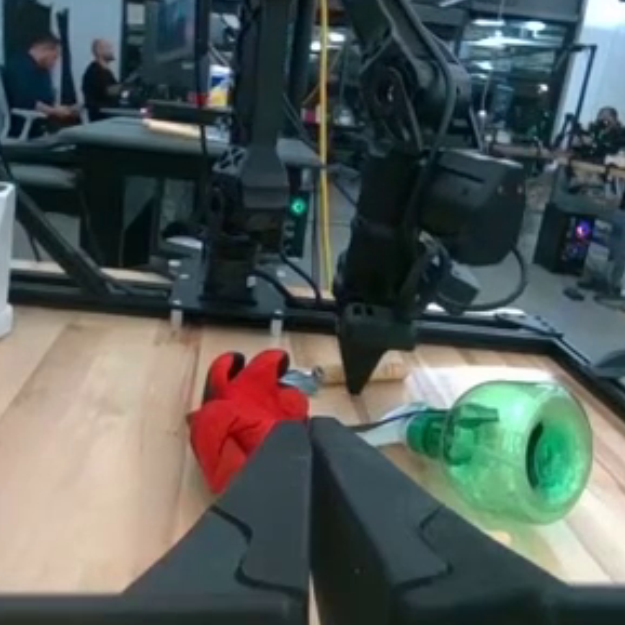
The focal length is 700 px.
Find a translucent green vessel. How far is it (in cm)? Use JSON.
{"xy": [509, 442], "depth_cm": 42.0}
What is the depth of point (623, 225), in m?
5.016
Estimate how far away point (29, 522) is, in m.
0.400
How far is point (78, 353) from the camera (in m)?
0.648
